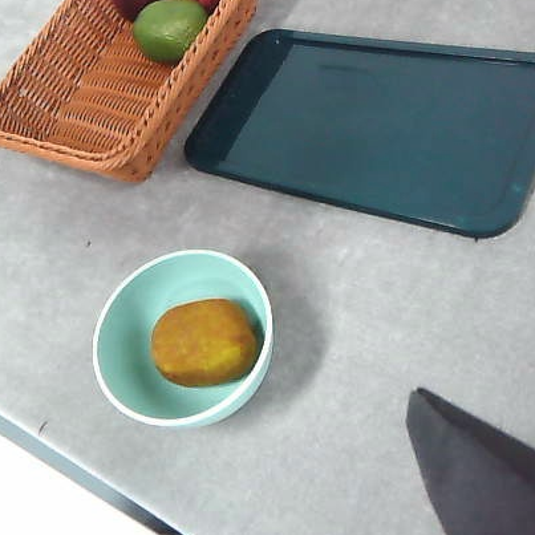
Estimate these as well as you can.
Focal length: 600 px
Q1. Need to align with the plate near (376, 126): what's my horizontal and vertical correction?
A. right by 0.15 metres / up by 0.00 metres
B. left by 0.15 metres / up by 0.00 metres
A1. A

Q2. how far away is the plate near (376, 126) from the camera in this shot
A. 0.26 metres
B. 0.47 metres
C. 0.15 metres
A2. B

Q3. What's the lateral misalignment of the bowl near (118, 359) relative to the jaws?
A. right by 0.05 metres
B. left by 0.05 metres
A3. B

Q4. Advance the TCP 0.1 metres along its approach direction: would it remain short of the bowl near (118, 359)?
A. Yes
B. No
A4. A

